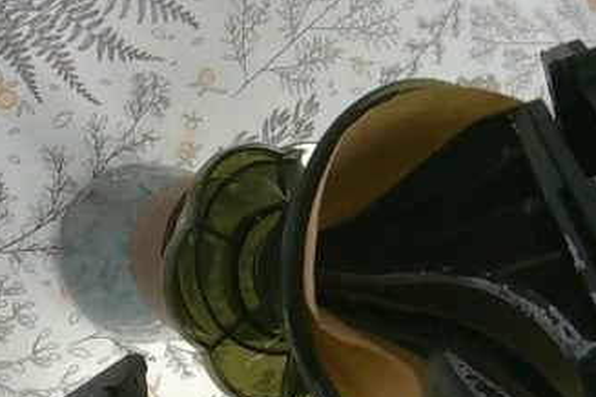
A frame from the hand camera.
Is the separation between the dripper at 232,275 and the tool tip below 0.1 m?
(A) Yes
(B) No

A

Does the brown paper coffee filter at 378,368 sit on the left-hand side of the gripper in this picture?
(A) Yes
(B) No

B

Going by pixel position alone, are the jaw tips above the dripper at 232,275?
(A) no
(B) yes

A

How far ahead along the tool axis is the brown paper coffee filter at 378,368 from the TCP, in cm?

2.0 cm.

